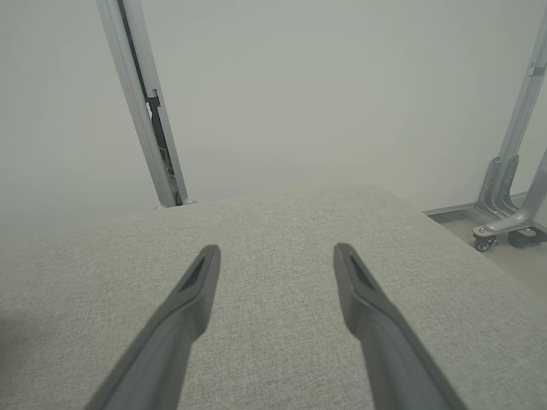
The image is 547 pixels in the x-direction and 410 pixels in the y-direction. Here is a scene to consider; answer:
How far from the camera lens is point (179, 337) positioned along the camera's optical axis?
6.9 centimetres

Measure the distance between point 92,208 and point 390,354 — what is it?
787mm

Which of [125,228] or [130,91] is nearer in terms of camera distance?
[125,228]

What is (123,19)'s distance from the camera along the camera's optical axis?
1.859 feet

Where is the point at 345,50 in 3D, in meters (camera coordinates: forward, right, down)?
(0.670, 0.163, -0.354)

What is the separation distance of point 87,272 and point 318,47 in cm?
63.7

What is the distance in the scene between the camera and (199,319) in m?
0.080

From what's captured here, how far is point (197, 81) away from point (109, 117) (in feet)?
0.676

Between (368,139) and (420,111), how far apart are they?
0.157 meters

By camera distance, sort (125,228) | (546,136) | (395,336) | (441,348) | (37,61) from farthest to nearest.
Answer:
(546,136)
(37,61)
(125,228)
(441,348)
(395,336)

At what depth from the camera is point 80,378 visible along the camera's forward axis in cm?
17.6

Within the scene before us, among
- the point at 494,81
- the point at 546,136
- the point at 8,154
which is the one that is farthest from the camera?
the point at 546,136

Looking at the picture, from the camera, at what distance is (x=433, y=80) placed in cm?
74.7

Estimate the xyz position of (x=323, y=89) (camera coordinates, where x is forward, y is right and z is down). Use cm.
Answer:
(69.7, 11.8, -27.7)

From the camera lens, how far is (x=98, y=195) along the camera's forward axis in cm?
67.8

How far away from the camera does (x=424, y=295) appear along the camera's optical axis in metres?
0.233

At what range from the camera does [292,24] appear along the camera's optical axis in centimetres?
62.6

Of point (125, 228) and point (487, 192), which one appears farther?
point (487, 192)

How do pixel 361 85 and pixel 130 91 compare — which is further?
pixel 361 85

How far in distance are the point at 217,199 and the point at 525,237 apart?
3.047 feet

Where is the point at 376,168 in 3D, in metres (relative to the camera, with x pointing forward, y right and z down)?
(0.829, 0.300, -0.104)

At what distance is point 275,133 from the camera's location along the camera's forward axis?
719 millimetres

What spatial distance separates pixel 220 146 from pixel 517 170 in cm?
96.4
